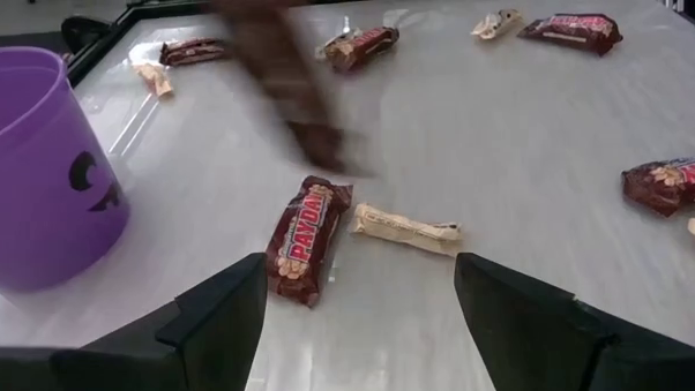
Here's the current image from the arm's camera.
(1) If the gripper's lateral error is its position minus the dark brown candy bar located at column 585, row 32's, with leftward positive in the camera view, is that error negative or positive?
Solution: Positive.
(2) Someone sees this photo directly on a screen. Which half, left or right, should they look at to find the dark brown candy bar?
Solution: Right.
